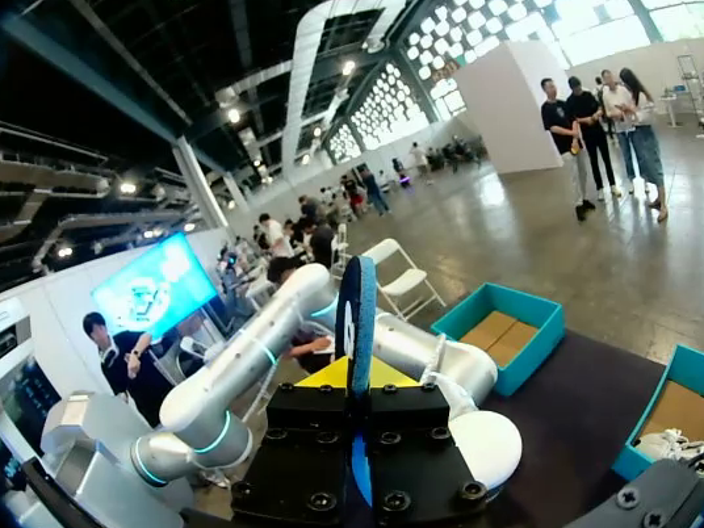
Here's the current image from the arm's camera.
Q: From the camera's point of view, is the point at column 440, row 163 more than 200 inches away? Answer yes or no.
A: yes
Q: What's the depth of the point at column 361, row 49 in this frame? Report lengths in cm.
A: 561 centimeters
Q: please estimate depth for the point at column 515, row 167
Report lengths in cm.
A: 508 centimeters
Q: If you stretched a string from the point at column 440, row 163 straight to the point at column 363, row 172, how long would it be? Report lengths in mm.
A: 2274 millimeters
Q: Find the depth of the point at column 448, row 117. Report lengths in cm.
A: 654 centimeters
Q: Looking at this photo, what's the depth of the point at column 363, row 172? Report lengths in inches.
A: 283 inches
